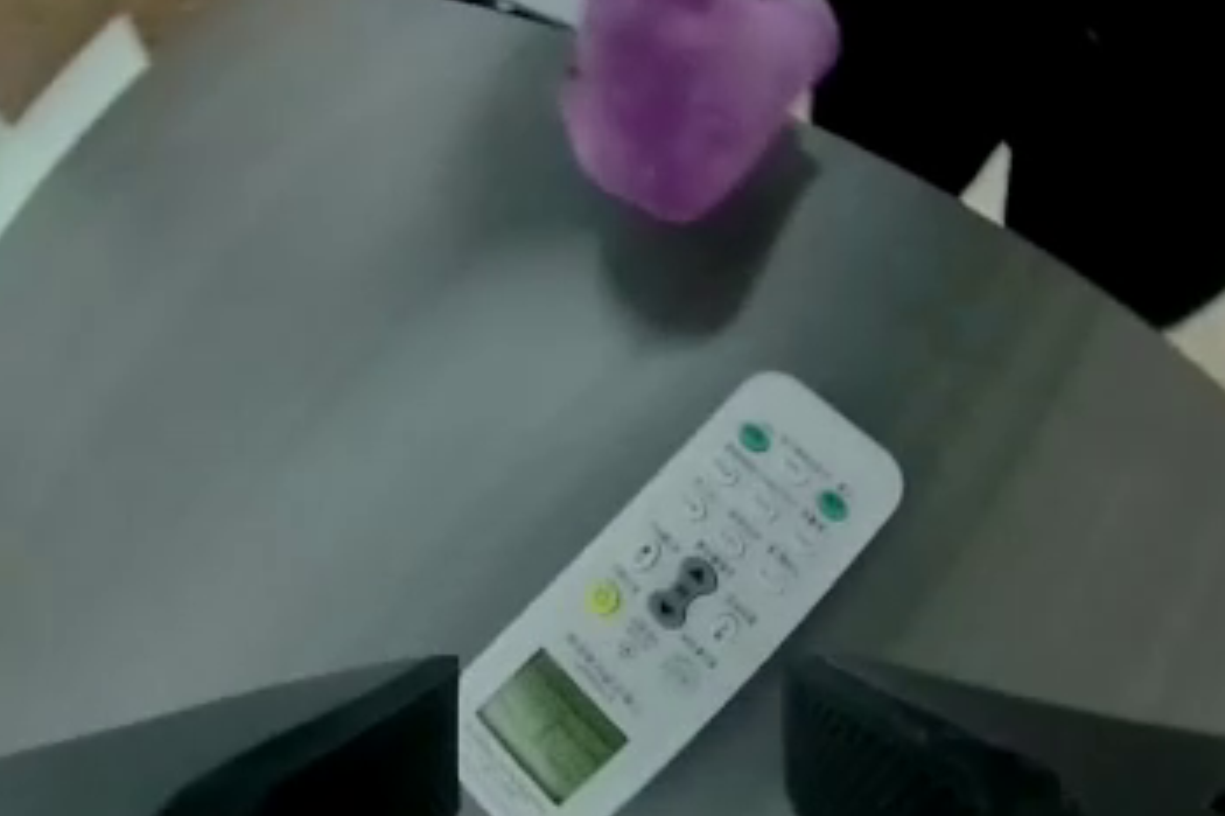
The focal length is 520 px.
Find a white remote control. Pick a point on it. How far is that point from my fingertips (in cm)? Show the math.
Where the fingertips would meet: pixel (655, 651), depth: about 11.0 cm
White remote control: pixel (579, 705), depth: about 11.6 cm
Ahead = object depth - fingertip depth = 11.6 - 11.0 = 0.6 cm
Right of the fingertips: about -1.8 cm
Down from the fingertips: about 1.7 cm
Straight-line distance = sqrt(ahead^2 + right^2 + down^2) = sqrt(0.6^2 + (-1.8)^2 + 1.7^2) = 2.5 cm
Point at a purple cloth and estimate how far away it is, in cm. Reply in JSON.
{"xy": [694, 64], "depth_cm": 9.9}
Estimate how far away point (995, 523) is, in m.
0.126
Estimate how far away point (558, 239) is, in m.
0.191
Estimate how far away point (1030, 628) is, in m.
0.114
